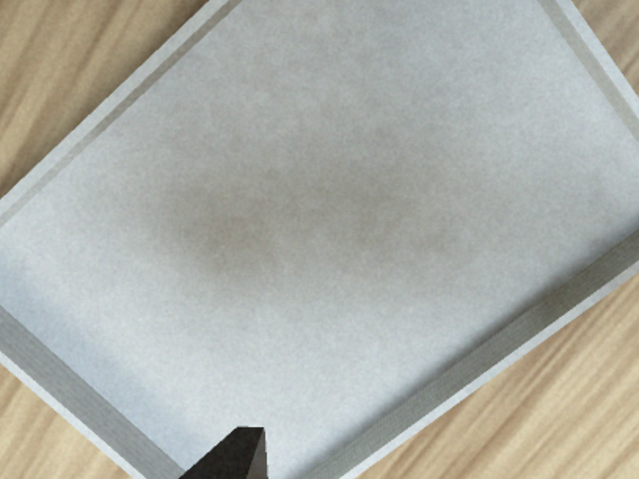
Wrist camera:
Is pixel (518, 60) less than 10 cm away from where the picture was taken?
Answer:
No.
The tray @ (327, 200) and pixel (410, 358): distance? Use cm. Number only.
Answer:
5.8
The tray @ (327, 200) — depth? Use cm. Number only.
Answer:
19.3
